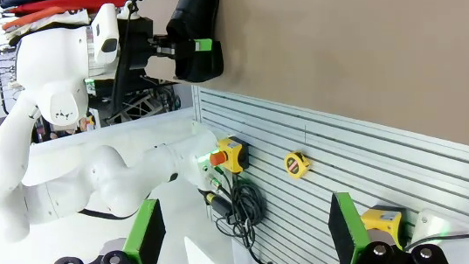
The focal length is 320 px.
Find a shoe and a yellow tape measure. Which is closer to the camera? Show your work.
Shoe: pixel (193, 18), depth ≈ 59.2 cm
Yellow tape measure: pixel (296, 163), depth ≈ 71.4 cm
Comparison: 59.2 < 71.4
Answer: shoe
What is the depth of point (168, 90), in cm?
330.6
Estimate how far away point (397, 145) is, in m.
0.511
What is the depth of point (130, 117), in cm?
360.6
